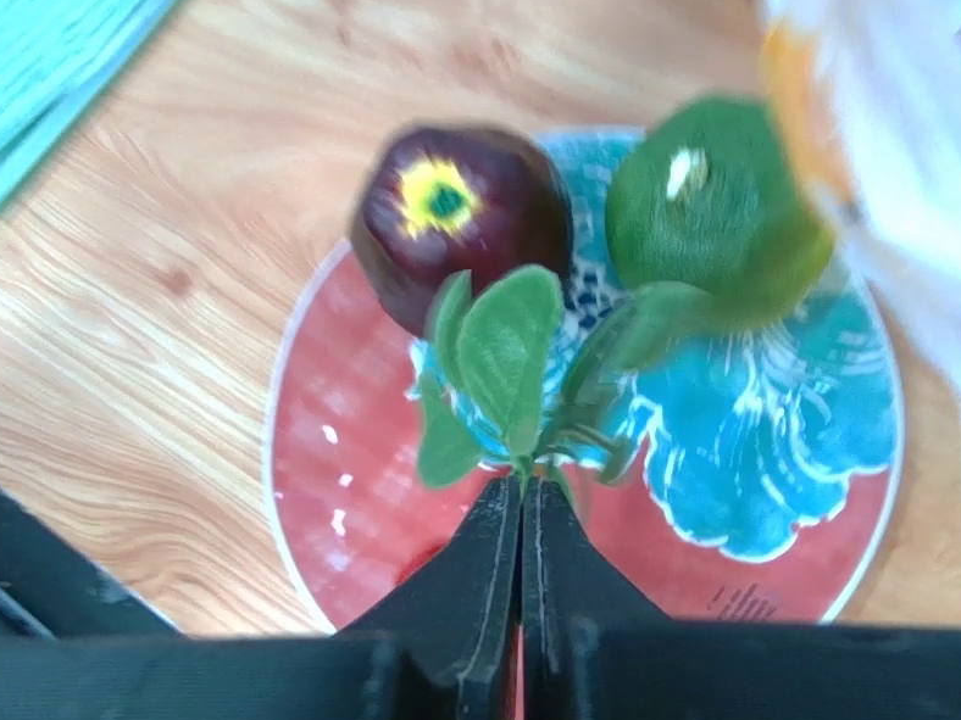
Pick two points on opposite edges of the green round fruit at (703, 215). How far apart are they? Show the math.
Physical span ≈ 6.9 cm
Edges: (658, 126), (759, 326)
Apparent span = sqrt((759 - 658)^2 + (326 - 126)^2) = 224 px
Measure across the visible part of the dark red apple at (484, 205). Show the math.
Physical span ≈ 6.6 cm
Edges: (356, 256), (558, 176)
Apparent span = sqrt((558 - 356)^2 + (256 - 176)^2) = 217 px
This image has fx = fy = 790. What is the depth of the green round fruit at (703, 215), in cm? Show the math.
Distance from the camera = focal length * physical span / apparent span = 790 * 6.9 / 224 = 24.3 cm
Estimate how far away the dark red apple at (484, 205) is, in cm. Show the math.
Distance from the camera = focal length * physical span / apparent span = 790 * 6.6 / 217 = 24.0 cm
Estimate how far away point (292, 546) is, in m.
0.273
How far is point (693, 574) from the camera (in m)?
0.258
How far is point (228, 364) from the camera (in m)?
0.333
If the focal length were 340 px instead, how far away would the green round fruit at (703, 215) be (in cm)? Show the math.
Distance from the camera = focal length * physical span / apparent span = 340 * 6.9 / 224 = 10.5 cm
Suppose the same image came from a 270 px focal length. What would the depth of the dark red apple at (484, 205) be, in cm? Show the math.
Distance from the camera = focal length * physical span / apparent span = 270 * 6.6 / 217 = 8.2 cm
